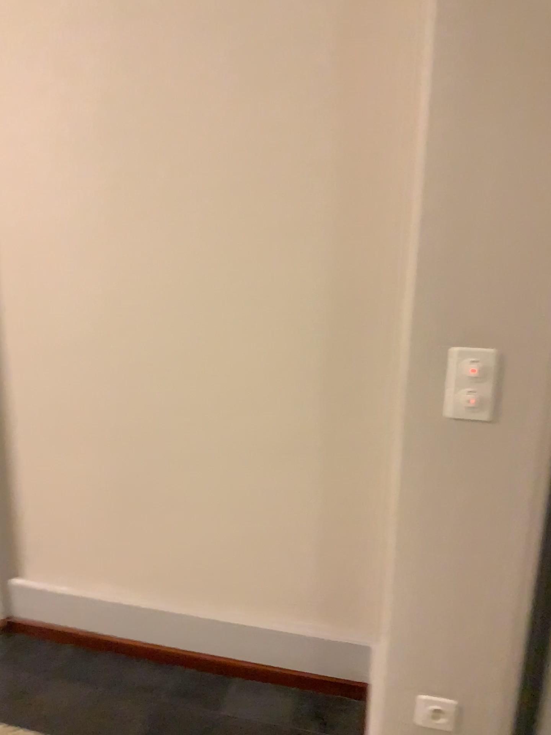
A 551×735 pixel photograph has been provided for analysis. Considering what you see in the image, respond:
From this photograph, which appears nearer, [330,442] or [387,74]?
[387,74]

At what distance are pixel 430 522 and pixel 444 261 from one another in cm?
54

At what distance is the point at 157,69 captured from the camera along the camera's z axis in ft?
5.35

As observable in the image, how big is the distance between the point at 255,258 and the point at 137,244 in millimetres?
348

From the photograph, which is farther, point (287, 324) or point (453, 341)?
point (287, 324)

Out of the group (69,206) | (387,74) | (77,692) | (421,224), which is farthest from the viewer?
(77,692)

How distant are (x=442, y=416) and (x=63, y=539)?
56.9 inches

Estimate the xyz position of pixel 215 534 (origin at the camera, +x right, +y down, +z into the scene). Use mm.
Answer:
(-187, 551, 1928)

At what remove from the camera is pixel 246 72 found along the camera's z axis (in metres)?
1.58

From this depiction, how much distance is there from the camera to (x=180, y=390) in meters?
1.84

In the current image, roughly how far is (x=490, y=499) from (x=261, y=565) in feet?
3.01

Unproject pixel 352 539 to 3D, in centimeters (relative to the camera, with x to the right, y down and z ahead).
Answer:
(23, 53, 178)

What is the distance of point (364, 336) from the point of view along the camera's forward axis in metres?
1.68

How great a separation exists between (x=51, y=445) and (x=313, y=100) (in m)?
1.31

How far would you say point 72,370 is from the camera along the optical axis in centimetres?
189

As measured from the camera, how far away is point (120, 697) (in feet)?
6.15

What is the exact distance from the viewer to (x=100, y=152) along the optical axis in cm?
171

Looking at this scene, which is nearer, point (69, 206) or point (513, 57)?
point (513, 57)

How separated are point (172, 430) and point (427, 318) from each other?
3.20 feet

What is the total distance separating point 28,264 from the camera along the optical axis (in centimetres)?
183

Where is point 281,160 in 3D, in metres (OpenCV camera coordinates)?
(0.02, -0.52, 1.61)

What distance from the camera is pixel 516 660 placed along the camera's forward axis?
1.30 metres

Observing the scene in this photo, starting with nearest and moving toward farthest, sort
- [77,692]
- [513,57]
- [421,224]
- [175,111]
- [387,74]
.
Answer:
[513,57] → [421,224] → [387,74] → [175,111] → [77,692]
